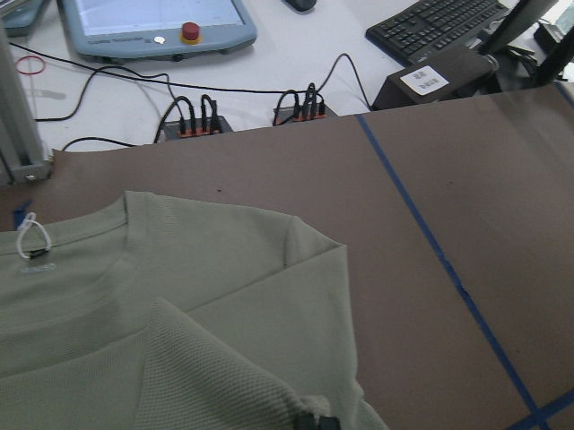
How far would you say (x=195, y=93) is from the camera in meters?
0.665

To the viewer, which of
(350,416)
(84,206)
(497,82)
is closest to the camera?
(350,416)

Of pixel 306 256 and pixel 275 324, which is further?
pixel 306 256

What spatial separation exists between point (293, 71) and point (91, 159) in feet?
1.425

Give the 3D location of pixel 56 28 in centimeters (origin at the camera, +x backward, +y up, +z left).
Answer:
(-67.7, 30.9, 37.7)

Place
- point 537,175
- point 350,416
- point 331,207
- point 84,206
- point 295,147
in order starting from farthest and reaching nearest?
point 537,175
point 295,147
point 331,207
point 84,206
point 350,416

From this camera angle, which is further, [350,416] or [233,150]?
[233,150]

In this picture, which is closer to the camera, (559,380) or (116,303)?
(116,303)

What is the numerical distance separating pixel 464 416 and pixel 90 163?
1.418 feet

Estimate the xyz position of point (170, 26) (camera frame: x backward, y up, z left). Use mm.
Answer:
(-695, 319, 194)

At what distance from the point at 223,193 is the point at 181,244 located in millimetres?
74

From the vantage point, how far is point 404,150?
1.779 feet

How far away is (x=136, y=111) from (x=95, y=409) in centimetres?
44.2

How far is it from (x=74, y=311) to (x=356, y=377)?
0.810 ft

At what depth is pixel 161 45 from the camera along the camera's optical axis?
665mm

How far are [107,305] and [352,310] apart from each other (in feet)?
0.726

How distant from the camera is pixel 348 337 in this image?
38.7 cm

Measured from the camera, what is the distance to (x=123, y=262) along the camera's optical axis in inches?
14.90

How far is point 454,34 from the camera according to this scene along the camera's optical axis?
848 mm

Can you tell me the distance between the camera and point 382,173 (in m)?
0.511

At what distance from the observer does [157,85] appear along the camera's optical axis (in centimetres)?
65.9

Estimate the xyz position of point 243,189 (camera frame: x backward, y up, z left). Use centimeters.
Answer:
(-45.3, 3.0, 4.8)

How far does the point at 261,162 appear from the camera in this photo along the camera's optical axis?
479mm
